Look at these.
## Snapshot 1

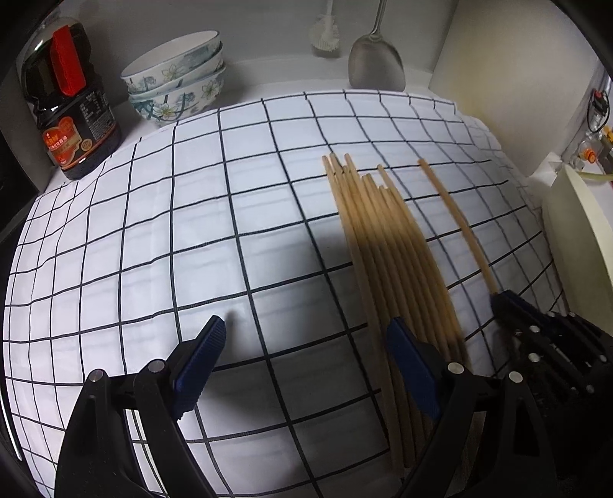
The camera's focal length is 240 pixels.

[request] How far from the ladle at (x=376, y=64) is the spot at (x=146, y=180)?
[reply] Estimated: 30 centimetres.
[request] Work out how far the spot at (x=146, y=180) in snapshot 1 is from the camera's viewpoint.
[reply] Looks like 17 centimetres.
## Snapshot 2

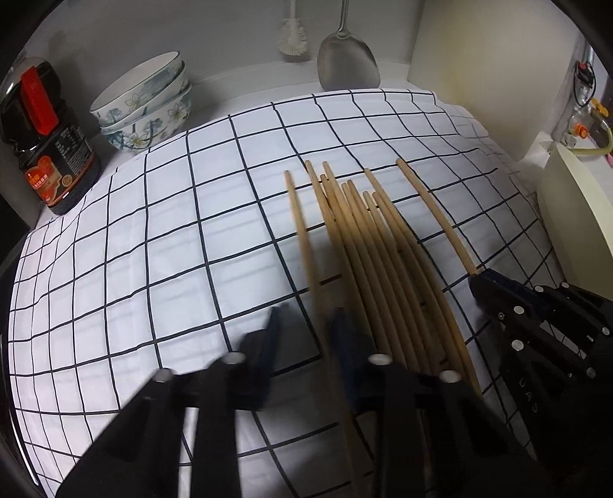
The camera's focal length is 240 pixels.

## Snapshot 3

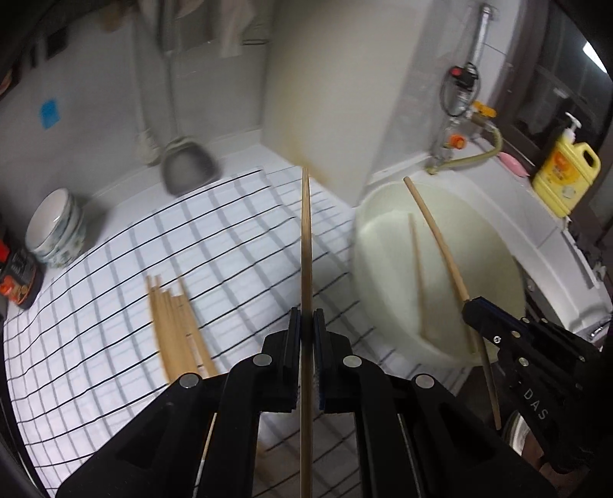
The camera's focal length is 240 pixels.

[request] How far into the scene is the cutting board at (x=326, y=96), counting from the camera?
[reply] That's 31 centimetres.
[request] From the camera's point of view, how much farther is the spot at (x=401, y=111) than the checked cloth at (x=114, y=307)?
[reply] I'd say 7 centimetres.
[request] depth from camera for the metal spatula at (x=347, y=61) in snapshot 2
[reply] The metal spatula at (x=347, y=61) in snapshot 2 sits about 22 centimetres away.
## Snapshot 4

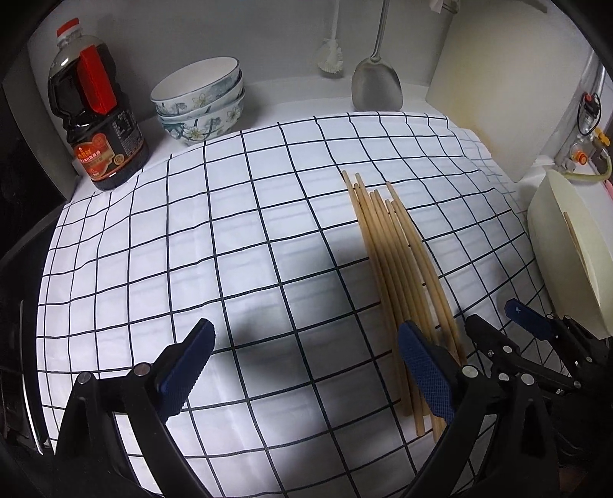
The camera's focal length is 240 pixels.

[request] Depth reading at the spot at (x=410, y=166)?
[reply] 26 centimetres, roughly.
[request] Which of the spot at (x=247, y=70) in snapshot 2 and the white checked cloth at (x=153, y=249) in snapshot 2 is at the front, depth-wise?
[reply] The white checked cloth at (x=153, y=249) in snapshot 2, by the look of it.
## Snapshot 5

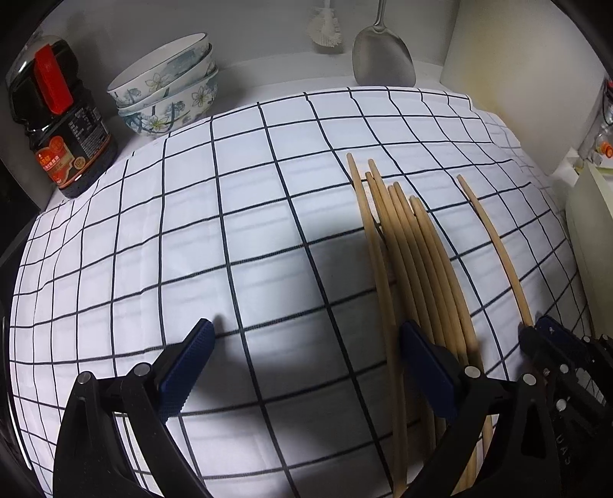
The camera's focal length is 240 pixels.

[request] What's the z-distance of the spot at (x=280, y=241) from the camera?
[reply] Roughly 14 centimetres.
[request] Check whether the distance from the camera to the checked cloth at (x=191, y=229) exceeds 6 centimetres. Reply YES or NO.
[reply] YES
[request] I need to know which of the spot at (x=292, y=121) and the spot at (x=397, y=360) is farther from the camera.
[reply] The spot at (x=292, y=121).
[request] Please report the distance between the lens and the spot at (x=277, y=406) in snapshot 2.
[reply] The camera is 11 centimetres from the spot at (x=277, y=406) in snapshot 2.
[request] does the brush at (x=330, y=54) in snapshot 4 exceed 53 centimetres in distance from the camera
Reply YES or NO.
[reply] NO
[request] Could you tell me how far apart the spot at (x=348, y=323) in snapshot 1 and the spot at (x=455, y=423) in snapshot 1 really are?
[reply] About 9 centimetres, straight-line.
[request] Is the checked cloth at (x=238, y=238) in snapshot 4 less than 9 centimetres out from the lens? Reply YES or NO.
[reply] NO
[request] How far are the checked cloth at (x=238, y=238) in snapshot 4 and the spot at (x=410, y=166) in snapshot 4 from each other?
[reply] approx 22 centimetres
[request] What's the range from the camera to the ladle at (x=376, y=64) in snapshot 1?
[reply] 22 centimetres or so.
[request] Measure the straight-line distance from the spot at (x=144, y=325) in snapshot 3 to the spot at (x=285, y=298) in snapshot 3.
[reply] Approximately 18 centimetres.
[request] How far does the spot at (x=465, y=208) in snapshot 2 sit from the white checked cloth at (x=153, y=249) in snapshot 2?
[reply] Somewhere around 26 centimetres.
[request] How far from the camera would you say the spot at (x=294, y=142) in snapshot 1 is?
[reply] 20 centimetres.
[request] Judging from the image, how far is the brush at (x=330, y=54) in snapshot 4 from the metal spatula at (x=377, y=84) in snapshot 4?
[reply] Just about 10 centimetres.
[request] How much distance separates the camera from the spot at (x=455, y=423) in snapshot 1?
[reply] The camera is 4 centimetres from the spot at (x=455, y=423) in snapshot 1.
